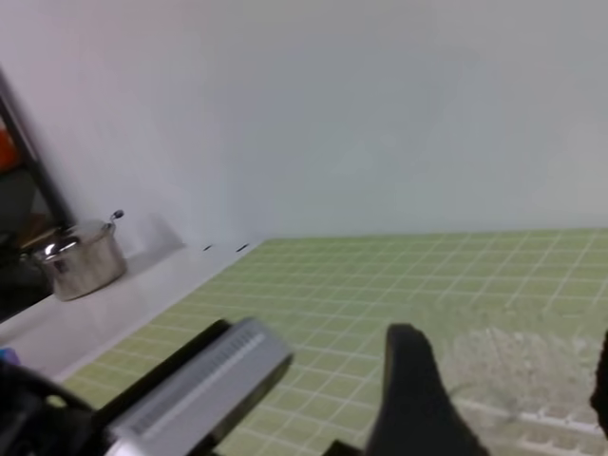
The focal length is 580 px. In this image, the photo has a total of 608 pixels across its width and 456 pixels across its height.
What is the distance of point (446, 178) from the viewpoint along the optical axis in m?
0.894

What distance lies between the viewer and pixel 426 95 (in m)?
0.841

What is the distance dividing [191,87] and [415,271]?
1.919 ft

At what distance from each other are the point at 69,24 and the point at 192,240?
54.8 centimetres

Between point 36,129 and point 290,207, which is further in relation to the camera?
point 36,129

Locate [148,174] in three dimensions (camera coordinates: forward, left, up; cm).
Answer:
(137.7, 34.5, 16.8)

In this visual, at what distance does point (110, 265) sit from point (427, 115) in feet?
2.717

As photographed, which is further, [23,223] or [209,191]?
[23,223]

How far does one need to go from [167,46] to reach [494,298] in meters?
0.777

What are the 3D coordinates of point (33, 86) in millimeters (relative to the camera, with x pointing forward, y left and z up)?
(1501, 669, 407)

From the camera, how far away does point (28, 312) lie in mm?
1320

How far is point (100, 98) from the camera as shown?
1.339 m

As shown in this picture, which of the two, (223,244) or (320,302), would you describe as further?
(223,244)

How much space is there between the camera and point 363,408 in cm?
58.1

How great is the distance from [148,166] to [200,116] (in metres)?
0.266

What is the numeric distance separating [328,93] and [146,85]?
0.462 meters

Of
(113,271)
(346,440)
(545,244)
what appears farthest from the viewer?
(113,271)

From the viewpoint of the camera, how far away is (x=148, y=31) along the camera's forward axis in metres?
1.128

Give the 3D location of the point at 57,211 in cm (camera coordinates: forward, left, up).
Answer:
(174.0, 70.6, 10.0)

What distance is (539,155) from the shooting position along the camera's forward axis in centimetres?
78.8

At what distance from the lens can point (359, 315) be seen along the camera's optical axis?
2.529 ft

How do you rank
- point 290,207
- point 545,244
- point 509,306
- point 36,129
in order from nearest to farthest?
point 509,306, point 545,244, point 290,207, point 36,129

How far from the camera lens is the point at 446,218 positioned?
3.062ft
